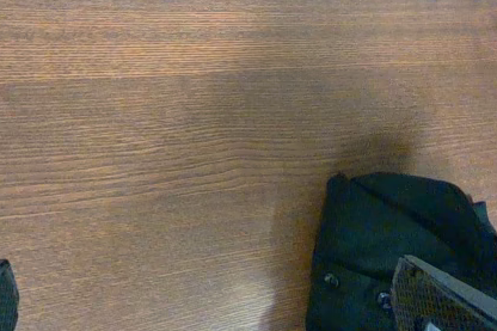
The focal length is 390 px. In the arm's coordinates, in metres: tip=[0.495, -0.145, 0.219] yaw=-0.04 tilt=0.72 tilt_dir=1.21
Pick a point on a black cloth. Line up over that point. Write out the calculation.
Black cloth: at (396, 214)
Spot straight below the gripper: (128, 242)
Error right in the picture ≈ 0.202 m
Error up in the picture ≈ 0.024 m
Picture right, in the arm's axes = (cos(yaw), sin(yaw)) = (cos(-0.04), sin(-0.04)) = (0.999, -0.040)
Picture up, in the arm's axes = (-sin(yaw), cos(yaw)) = (0.040, 0.999)
Move = error right × picture right + error up × picture up = 0.202 × (0.999, -0.040) + 0.024 × (0.040, 0.999) = (0.203, 0.016) m
Goal = tip + move = (0.495, -0.145) + (0.203, 0.016) = (0.698, -0.129) m
Distance to move = √(0.203² + 0.016²) = 0.204 m
Already lined up (within 0.02 m)? 0.204 ≥ 0.02, so no
